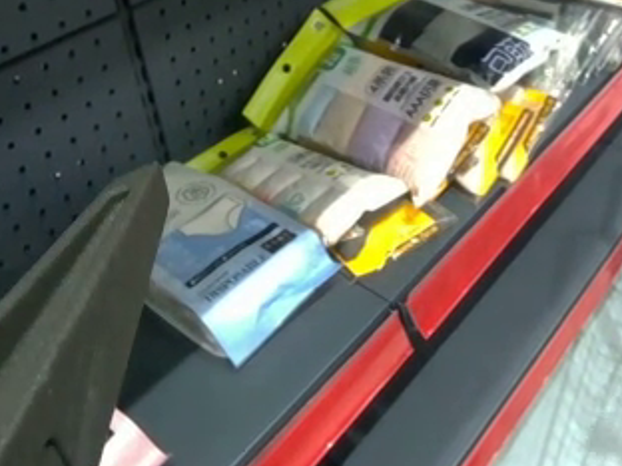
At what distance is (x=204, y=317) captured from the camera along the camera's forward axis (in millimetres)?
484

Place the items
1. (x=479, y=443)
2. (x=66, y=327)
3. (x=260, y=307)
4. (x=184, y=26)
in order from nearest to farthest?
(x=66, y=327) → (x=260, y=307) → (x=184, y=26) → (x=479, y=443)

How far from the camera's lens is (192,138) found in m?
0.720

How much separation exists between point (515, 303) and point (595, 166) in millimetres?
384

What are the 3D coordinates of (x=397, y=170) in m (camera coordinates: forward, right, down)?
(0.600, 0.079, -0.057)

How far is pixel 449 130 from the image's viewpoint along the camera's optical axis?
23.53 inches

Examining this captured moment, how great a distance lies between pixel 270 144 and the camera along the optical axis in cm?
66.7

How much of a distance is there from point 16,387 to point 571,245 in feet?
3.556

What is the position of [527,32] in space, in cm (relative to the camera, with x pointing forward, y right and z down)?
(64.2, 21.7, -20.2)

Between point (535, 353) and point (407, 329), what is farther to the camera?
point (535, 353)

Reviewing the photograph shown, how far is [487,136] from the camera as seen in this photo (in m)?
0.620

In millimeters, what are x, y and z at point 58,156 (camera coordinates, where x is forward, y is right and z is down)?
(614, -227, -69)

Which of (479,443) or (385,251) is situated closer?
(385,251)

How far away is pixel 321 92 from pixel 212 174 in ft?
0.474

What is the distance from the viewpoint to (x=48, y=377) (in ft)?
0.317

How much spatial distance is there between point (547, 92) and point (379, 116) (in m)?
0.174

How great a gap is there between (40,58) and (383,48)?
1.078 feet

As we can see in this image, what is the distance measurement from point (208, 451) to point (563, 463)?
685 millimetres

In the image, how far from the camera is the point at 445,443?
853 mm

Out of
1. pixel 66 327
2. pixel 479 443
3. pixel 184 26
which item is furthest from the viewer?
pixel 479 443

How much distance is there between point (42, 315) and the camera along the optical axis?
0.350ft

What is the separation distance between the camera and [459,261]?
0.586 m
